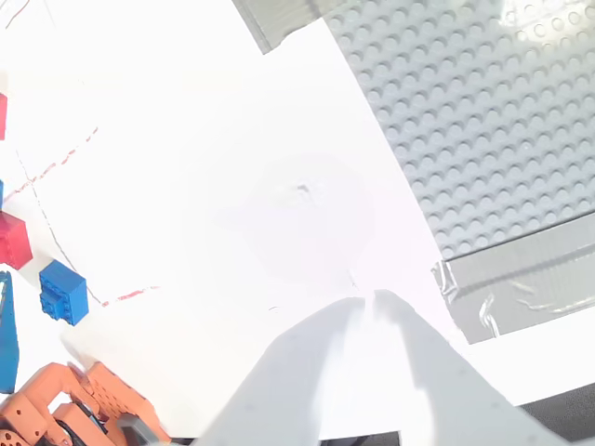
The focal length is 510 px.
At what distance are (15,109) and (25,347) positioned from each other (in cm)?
26.8

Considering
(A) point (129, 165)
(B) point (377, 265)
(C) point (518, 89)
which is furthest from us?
(A) point (129, 165)

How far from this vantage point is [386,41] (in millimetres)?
184

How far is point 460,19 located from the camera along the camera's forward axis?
0.563 ft

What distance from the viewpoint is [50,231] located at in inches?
11.80

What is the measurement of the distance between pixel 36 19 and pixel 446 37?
0.752 feet

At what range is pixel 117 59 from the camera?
225 millimetres

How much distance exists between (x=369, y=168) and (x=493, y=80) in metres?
0.064

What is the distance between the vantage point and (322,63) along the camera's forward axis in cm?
19.7

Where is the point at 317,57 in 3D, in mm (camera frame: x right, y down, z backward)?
(-3, -59, -197)

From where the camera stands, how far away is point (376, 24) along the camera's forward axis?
18.3 centimetres

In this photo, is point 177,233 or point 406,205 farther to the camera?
point 177,233

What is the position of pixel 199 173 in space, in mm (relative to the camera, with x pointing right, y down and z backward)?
(-61, -15, -238)

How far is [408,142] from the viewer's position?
0.656 feet

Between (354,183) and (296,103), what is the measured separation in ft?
0.137

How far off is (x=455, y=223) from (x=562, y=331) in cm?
8.1

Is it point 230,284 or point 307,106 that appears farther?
point 230,284

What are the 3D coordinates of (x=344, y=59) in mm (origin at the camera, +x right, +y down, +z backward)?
(7, -57, -194)

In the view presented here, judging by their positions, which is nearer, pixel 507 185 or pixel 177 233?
pixel 507 185

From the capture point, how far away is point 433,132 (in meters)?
0.195

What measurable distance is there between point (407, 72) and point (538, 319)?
0.128 metres

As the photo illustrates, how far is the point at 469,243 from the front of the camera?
21.0cm

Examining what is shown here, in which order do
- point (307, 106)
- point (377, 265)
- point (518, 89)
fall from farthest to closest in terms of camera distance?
point (377, 265) > point (307, 106) > point (518, 89)
